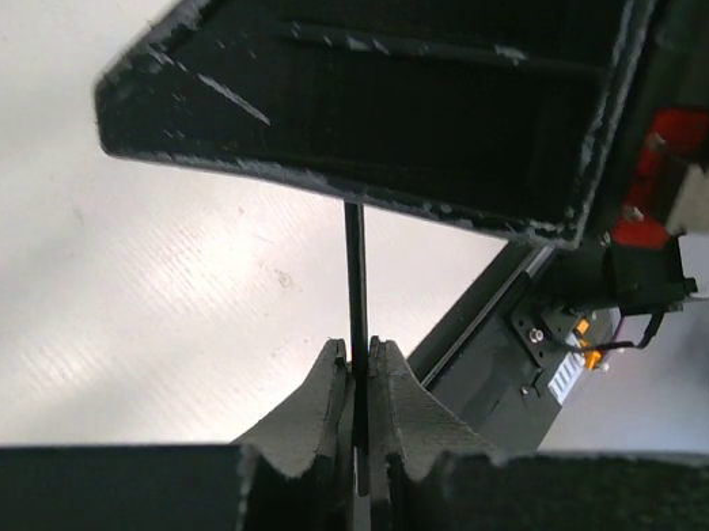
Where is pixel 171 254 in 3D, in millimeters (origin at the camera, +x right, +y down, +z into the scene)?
(-120, -7, 355)

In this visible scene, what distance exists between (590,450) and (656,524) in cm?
59.8

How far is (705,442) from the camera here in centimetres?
67.3

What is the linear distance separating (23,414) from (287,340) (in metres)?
0.166

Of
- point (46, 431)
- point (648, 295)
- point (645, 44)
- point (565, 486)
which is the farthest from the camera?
point (648, 295)

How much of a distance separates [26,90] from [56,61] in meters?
0.027

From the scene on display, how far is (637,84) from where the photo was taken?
7.2 centimetres

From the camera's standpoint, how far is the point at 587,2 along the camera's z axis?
0.073m

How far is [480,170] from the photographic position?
0.086 meters

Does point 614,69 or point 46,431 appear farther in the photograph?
point 46,431

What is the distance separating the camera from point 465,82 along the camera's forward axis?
82 mm

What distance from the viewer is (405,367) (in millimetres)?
118

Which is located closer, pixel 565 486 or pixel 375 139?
pixel 565 486

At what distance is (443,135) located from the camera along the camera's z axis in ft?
0.281

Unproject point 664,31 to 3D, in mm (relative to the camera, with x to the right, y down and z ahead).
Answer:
(40, -30, 68)

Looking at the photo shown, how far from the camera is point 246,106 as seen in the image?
0.303ft

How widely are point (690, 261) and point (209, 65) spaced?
0.447 metres

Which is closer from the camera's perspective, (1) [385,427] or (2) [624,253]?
(1) [385,427]

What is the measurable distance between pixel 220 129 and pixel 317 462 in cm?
5.9

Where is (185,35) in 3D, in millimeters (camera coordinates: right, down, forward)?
(-28, -38, 90)

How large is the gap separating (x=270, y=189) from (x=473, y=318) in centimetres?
22.5

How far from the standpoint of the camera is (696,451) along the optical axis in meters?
0.656

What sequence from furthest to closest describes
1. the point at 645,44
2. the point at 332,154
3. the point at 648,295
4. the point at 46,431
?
the point at 648,295 > the point at 46,431 > the point at 332,154 > the point at 645,44
